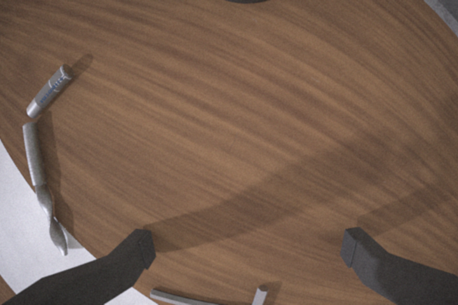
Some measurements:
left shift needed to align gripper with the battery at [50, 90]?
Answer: Yes
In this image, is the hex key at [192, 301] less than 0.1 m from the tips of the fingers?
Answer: Yes
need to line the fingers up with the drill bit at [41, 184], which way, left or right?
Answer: Left
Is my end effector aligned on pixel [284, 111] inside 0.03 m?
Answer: No
